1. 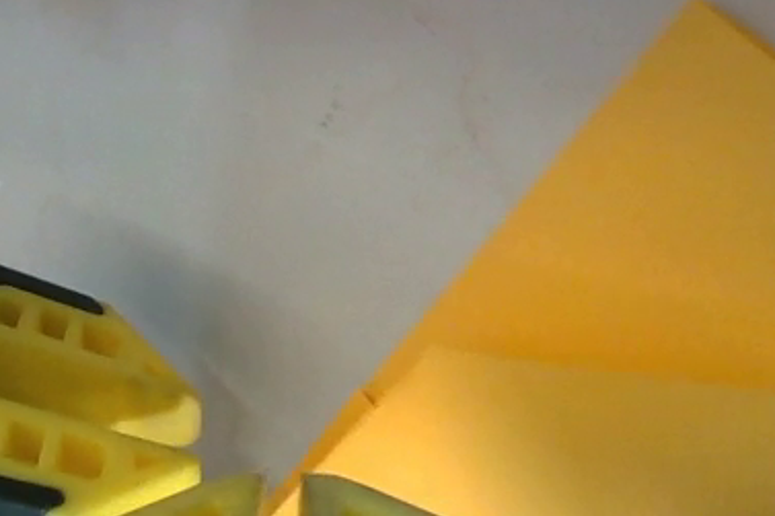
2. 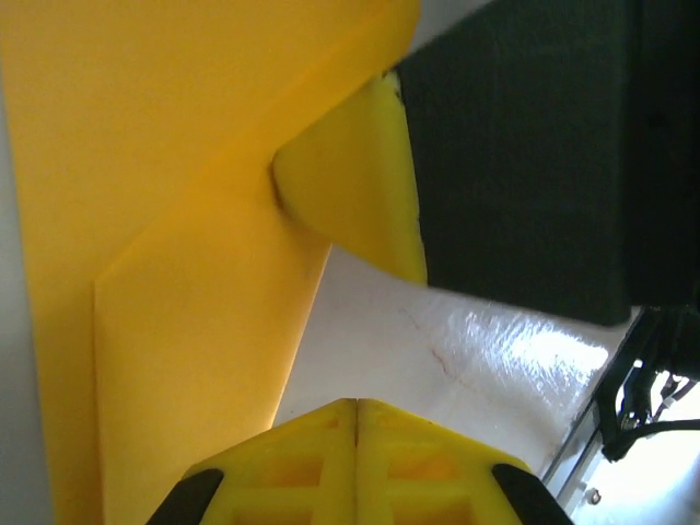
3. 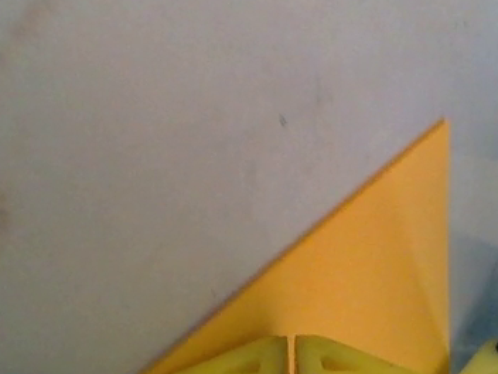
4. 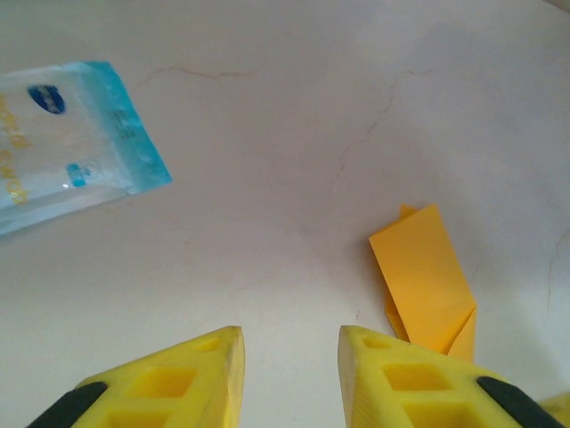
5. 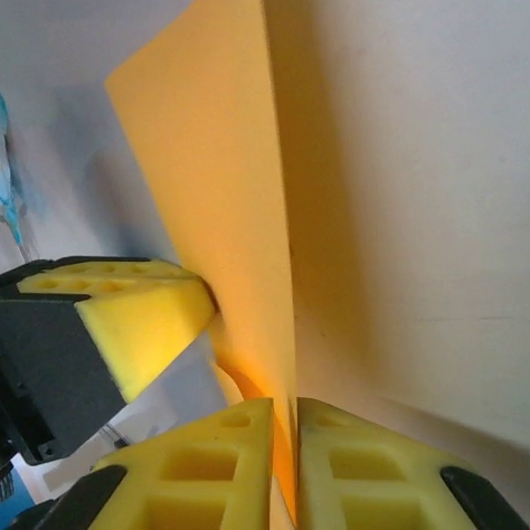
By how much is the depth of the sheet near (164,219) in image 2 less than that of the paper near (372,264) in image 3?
3.6 centimeters
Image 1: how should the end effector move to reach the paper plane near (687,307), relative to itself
Right by 6.6 centimeters, then up by 0.1 centimeters, then forward by 4.3 centimeters
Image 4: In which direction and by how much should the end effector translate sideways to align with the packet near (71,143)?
Left by 12.8 centimeters
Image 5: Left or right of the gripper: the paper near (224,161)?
Left
